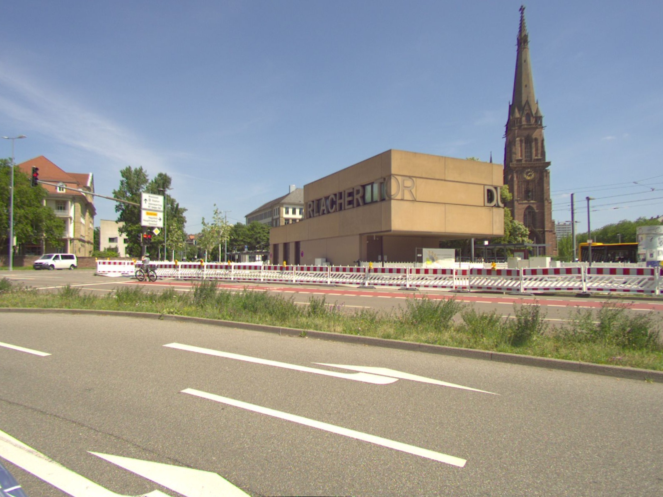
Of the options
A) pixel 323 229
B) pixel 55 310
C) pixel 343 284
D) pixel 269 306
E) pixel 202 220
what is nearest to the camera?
pixel 269 306

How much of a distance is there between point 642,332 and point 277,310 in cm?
619

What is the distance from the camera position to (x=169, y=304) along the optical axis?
9.92 m

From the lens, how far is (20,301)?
1179 centimetres

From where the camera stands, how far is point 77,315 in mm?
9586

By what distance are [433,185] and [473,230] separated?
160 inches

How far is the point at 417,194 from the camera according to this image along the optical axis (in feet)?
82.4

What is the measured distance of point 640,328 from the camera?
21.1ft

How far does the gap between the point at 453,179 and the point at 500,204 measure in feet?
13.6

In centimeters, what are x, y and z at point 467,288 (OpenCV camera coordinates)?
(605, 172, 1890)

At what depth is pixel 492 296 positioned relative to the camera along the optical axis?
1629cm

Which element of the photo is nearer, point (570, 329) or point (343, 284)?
point (570, 329)

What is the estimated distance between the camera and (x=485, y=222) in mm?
27537

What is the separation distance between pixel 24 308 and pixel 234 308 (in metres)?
6.26

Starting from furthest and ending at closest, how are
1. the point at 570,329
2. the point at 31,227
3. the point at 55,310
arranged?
the point at 31,227, the point at 55,310, the point at 570,329

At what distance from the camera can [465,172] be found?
26.9 meters

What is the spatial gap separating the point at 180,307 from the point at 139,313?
939 millimetres

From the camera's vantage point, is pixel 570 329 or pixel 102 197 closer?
pixel 570 329

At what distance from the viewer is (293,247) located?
3769 centimetres

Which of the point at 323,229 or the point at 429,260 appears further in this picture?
the point at 323,229

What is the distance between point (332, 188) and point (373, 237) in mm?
5647

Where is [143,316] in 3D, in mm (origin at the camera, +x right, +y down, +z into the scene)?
(-4285, 1511, 9225)

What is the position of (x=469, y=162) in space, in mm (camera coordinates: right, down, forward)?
(8836, -5338, 27133)
